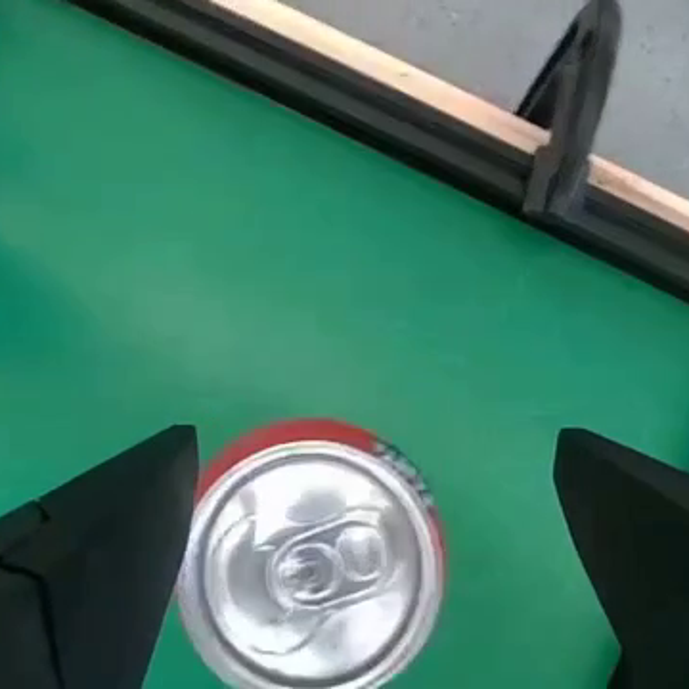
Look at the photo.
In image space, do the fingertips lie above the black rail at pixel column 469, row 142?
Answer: No
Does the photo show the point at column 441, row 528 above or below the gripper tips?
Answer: Below
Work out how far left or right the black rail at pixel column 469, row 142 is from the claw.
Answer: Right 2 inches
